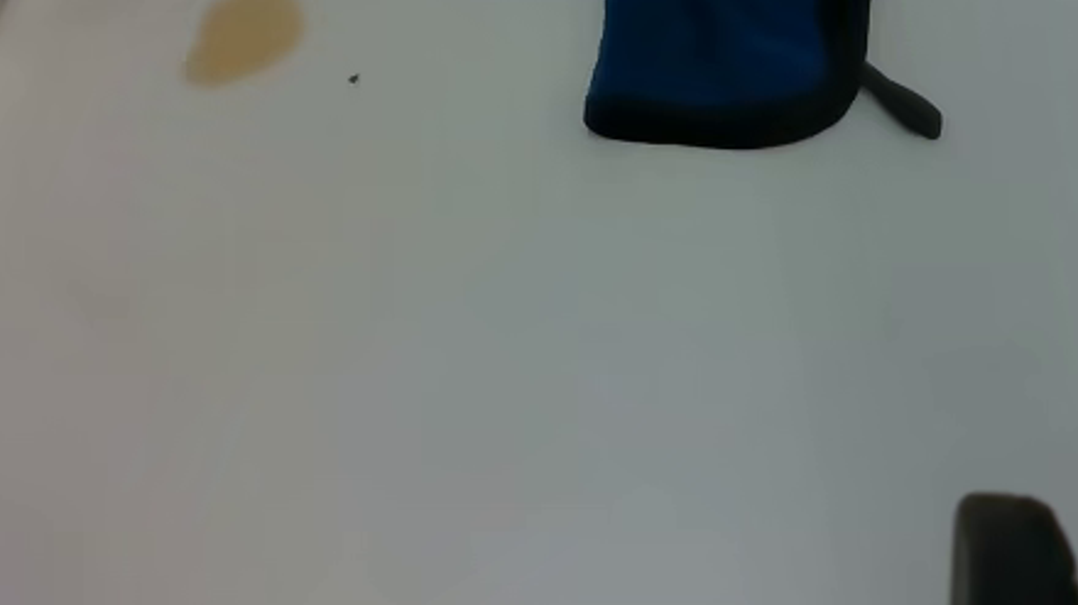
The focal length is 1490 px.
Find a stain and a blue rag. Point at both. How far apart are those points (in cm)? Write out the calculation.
Stain: at (253, 25), depth: about 61.5 cm
Blue rag: at (738, 6), depth: about 59.1 cm
Offset in the image plane: about 19.9 cm
Depth offset = 61.5 - 59.1 = 2.4 cm
Total distance = sqrt(offset in the image plane^2 + depth offset^2) = sqrt(19.9^2 + 2.4^2) = 20.0 cm
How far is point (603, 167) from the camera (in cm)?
56.8
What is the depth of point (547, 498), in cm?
49.7
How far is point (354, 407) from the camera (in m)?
0.52
